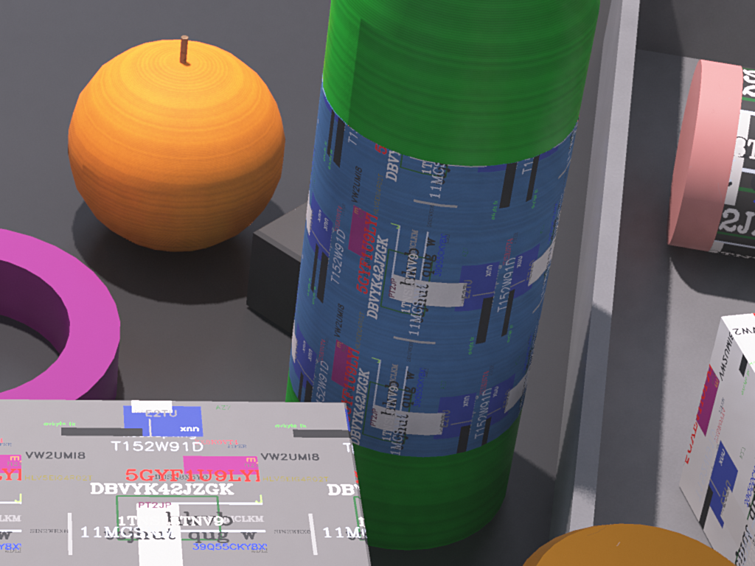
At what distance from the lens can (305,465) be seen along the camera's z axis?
70.1 cm

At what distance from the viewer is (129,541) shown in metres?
0.67

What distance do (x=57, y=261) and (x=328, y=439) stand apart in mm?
164

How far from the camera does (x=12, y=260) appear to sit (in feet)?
2.73

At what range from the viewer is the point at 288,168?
3.062 feet

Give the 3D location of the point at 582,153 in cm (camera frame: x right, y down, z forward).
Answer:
(8.1, -5.1, 96.3)

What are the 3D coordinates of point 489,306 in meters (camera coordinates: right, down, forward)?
(0.033, 0.007, 0.719)

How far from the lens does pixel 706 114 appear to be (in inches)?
34.30

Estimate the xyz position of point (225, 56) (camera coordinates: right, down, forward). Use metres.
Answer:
(-0.054, -0.081, 0.866)

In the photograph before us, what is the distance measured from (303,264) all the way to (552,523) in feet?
0.39

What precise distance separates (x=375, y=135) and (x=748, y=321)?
0.491 feet

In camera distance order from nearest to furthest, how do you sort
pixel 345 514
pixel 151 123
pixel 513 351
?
pixel 345 514, pixel 513 351, pixel 151 123

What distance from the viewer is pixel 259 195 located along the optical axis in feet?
2.82

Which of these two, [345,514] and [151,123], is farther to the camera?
[151,123]

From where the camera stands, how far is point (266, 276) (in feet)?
2.78

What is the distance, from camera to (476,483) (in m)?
0.77

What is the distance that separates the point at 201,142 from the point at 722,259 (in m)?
0.21

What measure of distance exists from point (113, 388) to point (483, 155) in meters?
0.19

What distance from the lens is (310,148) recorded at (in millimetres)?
946

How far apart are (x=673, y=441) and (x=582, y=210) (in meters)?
0.14

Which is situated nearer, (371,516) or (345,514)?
(345,514)

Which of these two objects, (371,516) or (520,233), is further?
(371,516)

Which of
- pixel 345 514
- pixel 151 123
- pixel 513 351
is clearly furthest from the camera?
pixel 151 123
